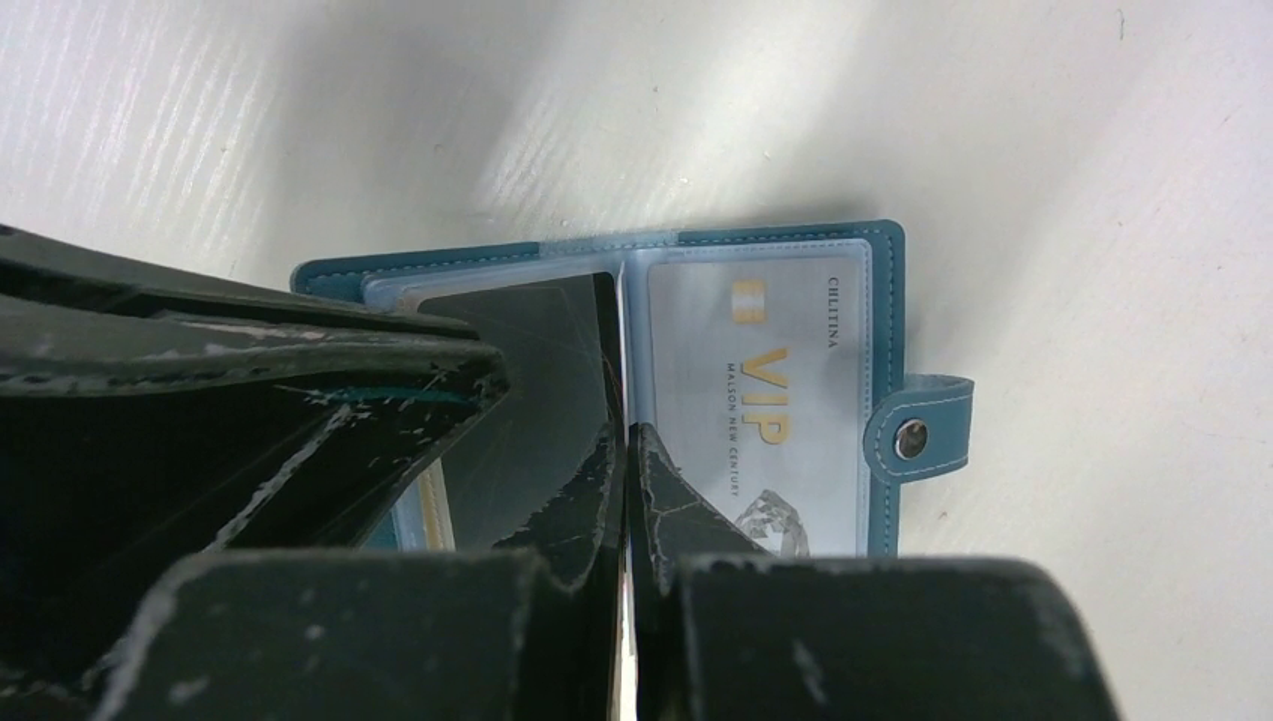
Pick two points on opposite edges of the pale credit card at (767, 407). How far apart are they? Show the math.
Actual size ≈ 5.6 cm
Edge pixels: (654, 411), (866, 405)
Size in pixels = √((866 - 654)² + (411 - 405)²) = 212 px
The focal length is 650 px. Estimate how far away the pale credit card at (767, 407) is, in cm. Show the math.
Depth = focal length × actual size / size in pixels = 650 × 5.6 / 212 = 17.2 cm
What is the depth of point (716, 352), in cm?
17.2
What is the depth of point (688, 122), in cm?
17.3
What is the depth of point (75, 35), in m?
0.167
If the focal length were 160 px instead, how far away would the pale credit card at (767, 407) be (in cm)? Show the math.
Depth = focal length × actual size / size in pixels = 160 × 5.6 / 212 = 4.2 cm
